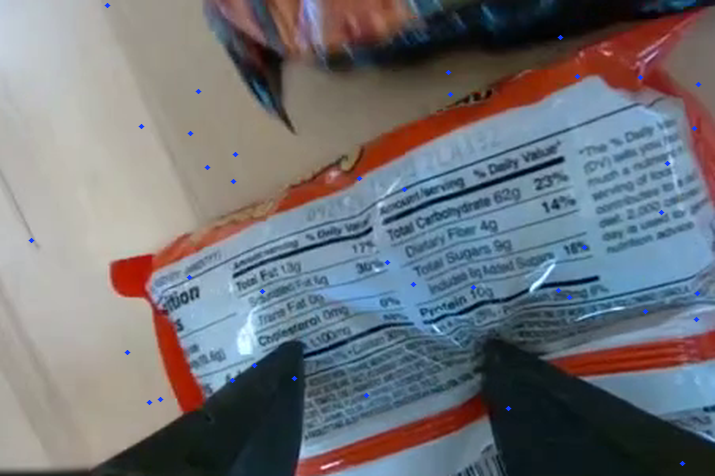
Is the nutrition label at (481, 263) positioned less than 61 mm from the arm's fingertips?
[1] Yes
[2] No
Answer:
1
